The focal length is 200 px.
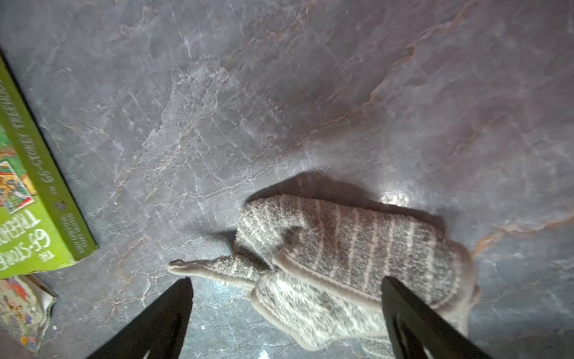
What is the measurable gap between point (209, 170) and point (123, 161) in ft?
0.281

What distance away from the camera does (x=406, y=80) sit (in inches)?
4.64

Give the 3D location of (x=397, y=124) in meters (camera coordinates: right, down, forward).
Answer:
(0.071, -0.030, 0.125)

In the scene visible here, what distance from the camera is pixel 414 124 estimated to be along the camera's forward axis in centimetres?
12.3

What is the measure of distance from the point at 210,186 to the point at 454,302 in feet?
0.573

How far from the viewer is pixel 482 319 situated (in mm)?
145

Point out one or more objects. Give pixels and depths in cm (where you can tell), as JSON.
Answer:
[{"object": "table", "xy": [279, 93], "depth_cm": 13.6}, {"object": "cloth", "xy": [357, 248], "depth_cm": 12.8}, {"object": "green book", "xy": [30, 202]}]

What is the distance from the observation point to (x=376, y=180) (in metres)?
0.137

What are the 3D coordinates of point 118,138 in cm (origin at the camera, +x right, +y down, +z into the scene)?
(-14.5, -3.0, 17.6)

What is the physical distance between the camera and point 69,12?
0.510 feet

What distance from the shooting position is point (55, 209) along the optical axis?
7.64 inches

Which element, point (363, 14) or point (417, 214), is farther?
point (417, 214)

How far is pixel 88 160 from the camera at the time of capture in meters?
0.190

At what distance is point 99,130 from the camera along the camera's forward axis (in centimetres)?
17.8

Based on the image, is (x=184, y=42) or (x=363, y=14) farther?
(x=184, y=42)

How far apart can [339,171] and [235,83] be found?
93 mm

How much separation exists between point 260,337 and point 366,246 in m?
0.152

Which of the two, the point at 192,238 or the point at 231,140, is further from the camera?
the point at 192,238
